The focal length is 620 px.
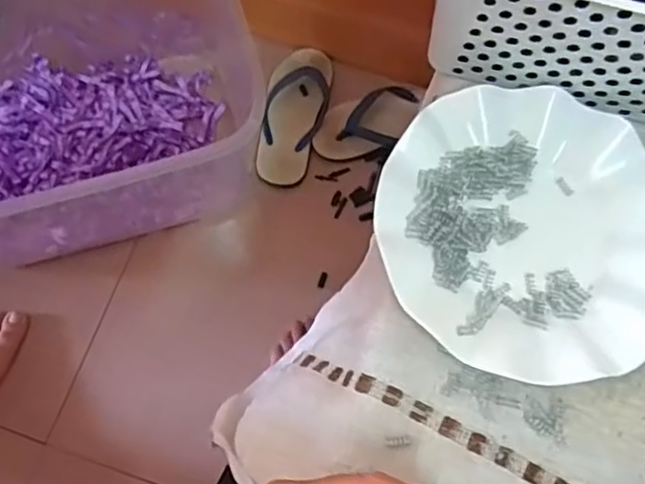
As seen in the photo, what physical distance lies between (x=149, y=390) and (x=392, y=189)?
679 mm

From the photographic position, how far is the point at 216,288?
979mm

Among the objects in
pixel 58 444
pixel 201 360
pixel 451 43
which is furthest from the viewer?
pixel 201 360

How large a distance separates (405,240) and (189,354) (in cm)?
67.4

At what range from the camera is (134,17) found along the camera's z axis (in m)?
1.029

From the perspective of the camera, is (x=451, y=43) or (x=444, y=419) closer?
(x=444, y=419)

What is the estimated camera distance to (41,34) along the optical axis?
3.105ft

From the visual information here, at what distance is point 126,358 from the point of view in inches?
35.21

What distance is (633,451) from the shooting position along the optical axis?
353 mm

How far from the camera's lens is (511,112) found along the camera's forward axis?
0.402m

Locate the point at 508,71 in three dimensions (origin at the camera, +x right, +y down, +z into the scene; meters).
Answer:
(0.120, -0.110, 0.398)

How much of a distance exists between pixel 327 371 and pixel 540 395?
0.426ft

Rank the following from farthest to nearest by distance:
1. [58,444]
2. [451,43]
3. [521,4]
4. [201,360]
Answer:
[201,360]
[58,444]
[451,43]
[521,4]

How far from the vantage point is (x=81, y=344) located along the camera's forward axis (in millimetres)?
841

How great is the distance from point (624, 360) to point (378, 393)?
0.138 m

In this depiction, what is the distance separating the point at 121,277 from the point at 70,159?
179 millimetres

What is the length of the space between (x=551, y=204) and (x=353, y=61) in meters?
0.682

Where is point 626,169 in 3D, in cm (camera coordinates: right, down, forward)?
(19.1, -4.6, 39.0)

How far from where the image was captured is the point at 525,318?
0.367 meters

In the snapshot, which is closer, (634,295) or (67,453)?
(634,295)

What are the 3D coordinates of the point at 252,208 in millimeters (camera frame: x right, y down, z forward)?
(-109, -51, 945)

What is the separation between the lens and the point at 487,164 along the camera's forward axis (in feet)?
1.294
